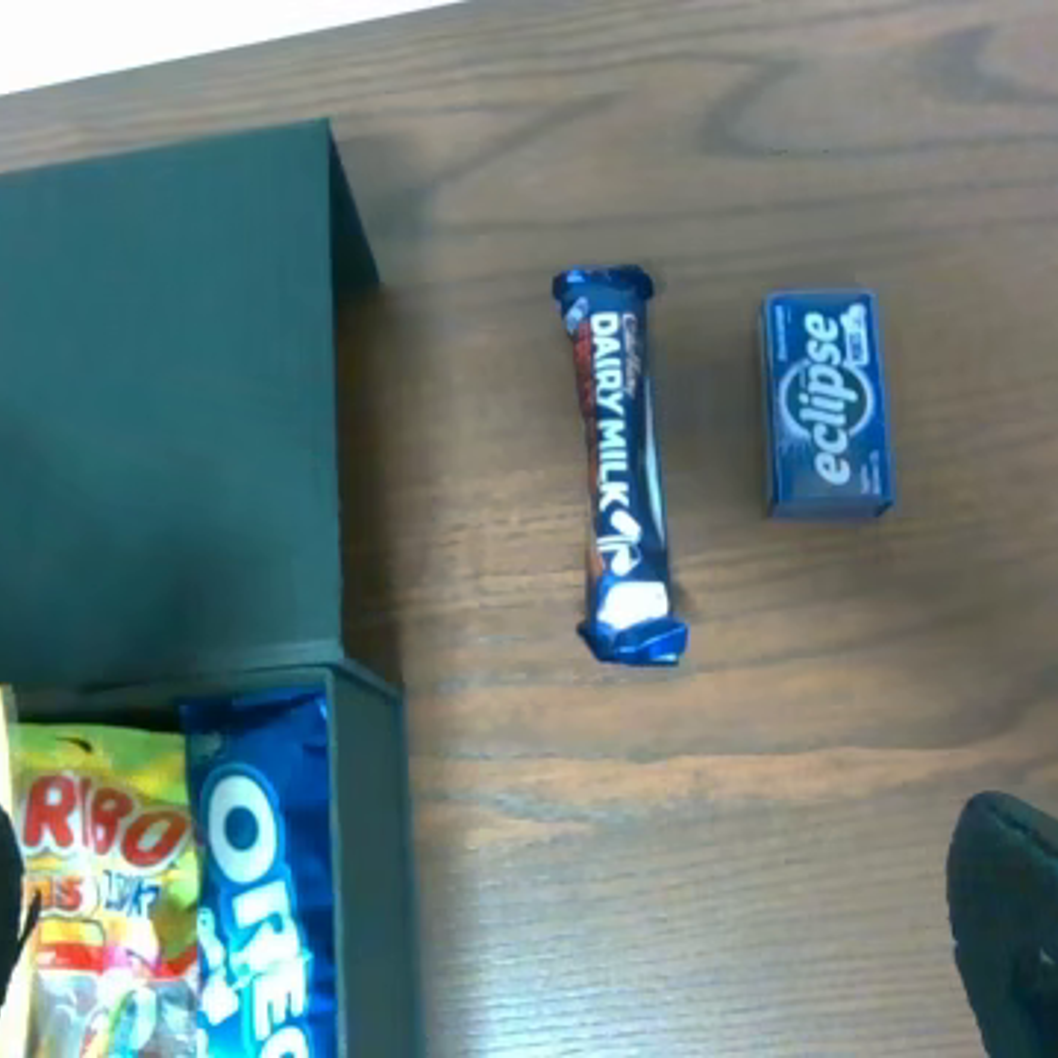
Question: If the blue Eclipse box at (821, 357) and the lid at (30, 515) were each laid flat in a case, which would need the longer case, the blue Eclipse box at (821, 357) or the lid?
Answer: The lid

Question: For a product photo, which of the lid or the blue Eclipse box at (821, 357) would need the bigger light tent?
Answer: The lid

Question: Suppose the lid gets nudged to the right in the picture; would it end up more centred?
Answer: Yes

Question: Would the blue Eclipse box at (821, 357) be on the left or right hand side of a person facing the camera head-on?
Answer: Left

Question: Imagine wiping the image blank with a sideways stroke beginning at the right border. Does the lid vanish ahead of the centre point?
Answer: No

